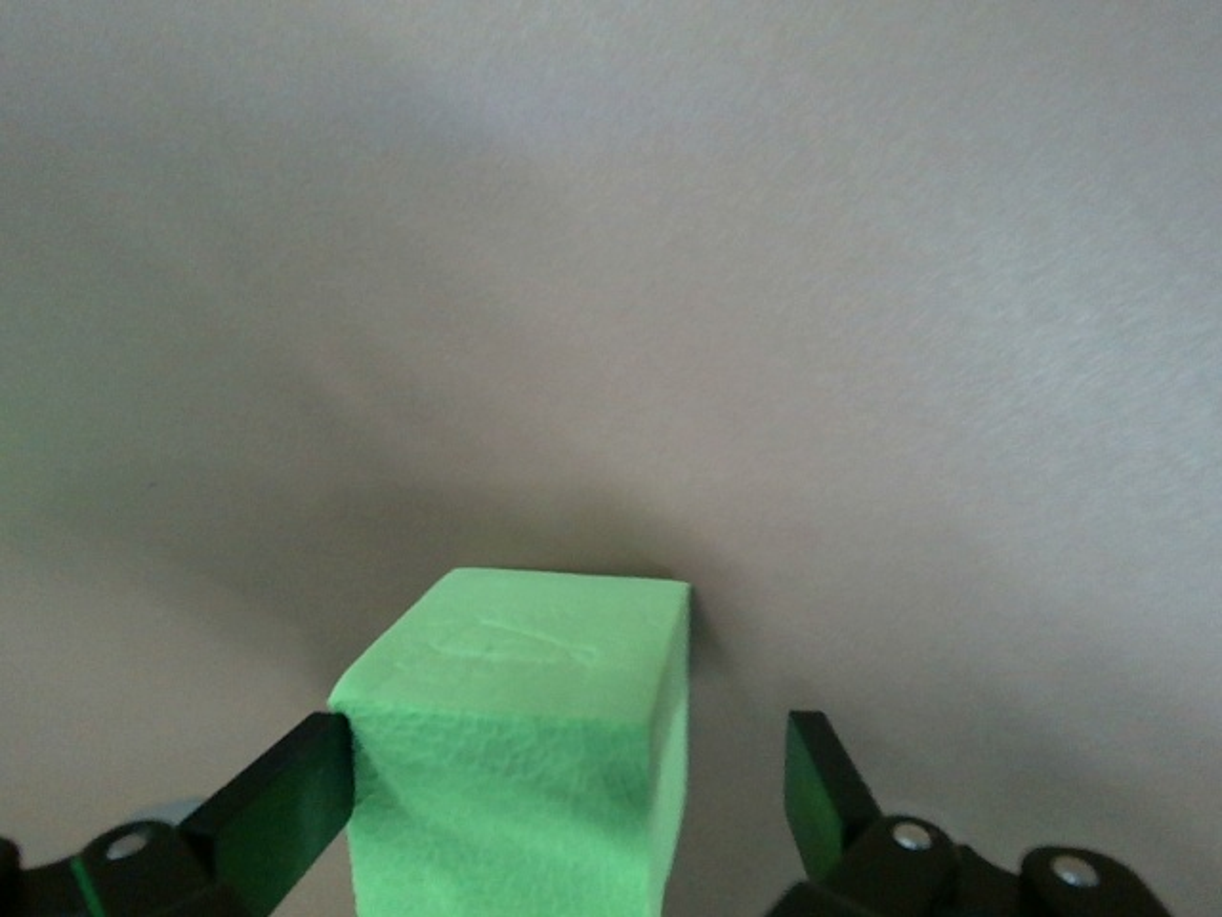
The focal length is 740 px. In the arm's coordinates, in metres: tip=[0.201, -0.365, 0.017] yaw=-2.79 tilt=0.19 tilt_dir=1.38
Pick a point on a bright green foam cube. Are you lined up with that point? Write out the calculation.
Bright green foam cube: at (516, 711)
Spot straight below the gripper: (570, 746)
Error right in the image ≈ -0.004 m
Error up in the image ≈ 0.026 m
Image right, in the arm's axes = (cos(yaw), sin(yaw)) = (cos(-2.79), sin(-2.79)) = (-0.939, -0.344)
Image up, in the arm's axes = (-sin(yaw), cos(yaw)) = (0.344, -0.939)
Move = error right × image right + error up × image up = -0.004 × (-0.939, -0.344) + 0.026 × (0.344, -0.939) = (0.013, -0.023) m
Target = tip + move = (0.201, -0.365) + (0.013, -0.023) = (0.214, -0.388) m
Distance to move = √(0.013² + (-0.023)²) = 0.026 m
Lined up (within 0.02 m)? 0.026 ≥ 0.02, so no
